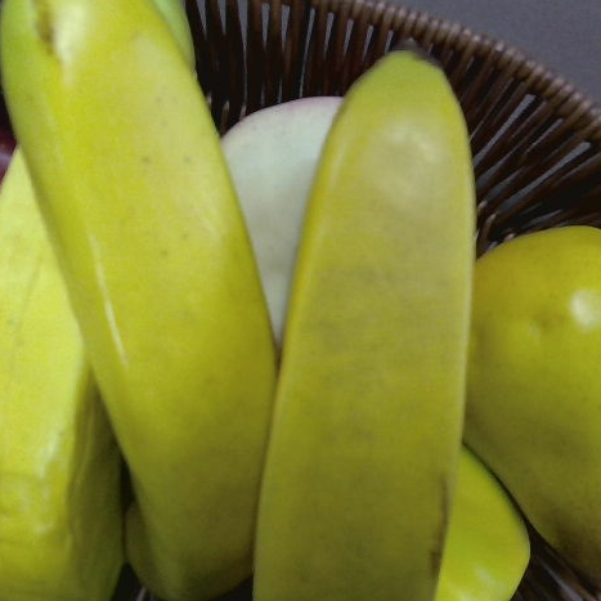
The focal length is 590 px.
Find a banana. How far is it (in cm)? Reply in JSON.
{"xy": [363, 451], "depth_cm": 11.5}
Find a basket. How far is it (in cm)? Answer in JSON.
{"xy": [555, 165], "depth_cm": 19.0}
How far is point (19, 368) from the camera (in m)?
0.130
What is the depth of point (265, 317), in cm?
12.8
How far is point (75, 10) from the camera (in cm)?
10.0
